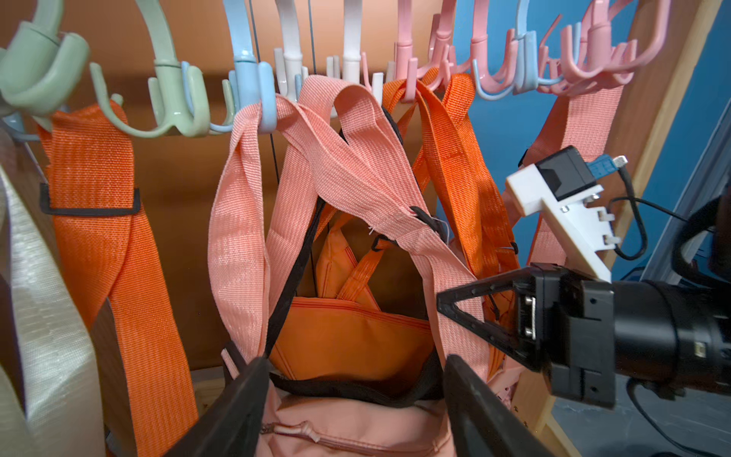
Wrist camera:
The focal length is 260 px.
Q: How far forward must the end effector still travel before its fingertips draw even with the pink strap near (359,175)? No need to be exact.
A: 0.12 m
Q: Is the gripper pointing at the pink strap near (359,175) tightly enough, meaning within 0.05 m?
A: Yes
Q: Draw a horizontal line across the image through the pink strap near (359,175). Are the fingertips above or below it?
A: Below
